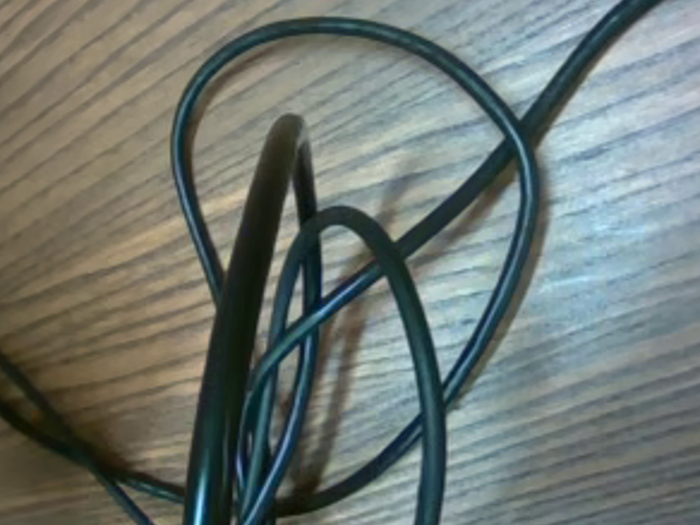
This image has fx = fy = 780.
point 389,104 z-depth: 22.5cm
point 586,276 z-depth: 21.0cm
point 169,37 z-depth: 24.7cm
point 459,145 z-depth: 22.0cm
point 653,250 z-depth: 20.6cm
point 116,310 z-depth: 25.3cm
